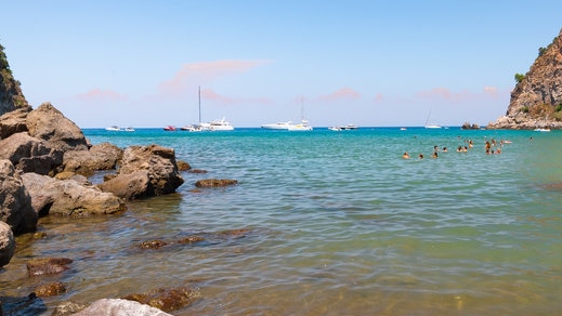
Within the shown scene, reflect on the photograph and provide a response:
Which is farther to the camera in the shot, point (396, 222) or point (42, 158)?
point (42, 158)

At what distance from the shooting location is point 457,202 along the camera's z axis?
15.8 metres

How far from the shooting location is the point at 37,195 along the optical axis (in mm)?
16001

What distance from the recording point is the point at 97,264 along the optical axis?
1061cm

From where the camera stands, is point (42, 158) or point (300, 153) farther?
point (300, 153)

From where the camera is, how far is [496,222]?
1241 centimetres

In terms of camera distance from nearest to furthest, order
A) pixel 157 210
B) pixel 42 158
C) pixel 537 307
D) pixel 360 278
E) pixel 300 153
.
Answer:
pixel 537 307 → pixel 360 278 → pixel 157 210 → pixel 42 158 → pixel 300 153

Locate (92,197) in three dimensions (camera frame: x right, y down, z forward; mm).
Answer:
(-5885, 1245, 16857)

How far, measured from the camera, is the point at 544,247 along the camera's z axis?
975 centimetres

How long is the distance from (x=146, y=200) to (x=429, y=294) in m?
13.9

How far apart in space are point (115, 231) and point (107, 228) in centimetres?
44

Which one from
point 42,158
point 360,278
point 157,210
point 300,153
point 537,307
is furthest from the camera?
point 300,153

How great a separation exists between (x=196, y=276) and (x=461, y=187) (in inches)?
539

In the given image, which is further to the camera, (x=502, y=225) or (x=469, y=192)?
(x=469, y=192)

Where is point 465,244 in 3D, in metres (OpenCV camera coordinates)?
(4.22, 1.96, 10.46)

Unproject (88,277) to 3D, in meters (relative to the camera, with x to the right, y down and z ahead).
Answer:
(-3.46, 2.20, 9.74)

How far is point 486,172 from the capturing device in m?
25.0

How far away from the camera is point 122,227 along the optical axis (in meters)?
14.4

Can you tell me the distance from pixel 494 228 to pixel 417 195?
6.23m

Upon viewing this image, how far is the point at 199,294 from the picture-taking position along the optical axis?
835 cm

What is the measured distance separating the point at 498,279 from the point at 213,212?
1030 cm

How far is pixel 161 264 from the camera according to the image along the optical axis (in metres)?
10.4

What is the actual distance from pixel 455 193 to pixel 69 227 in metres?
13.0
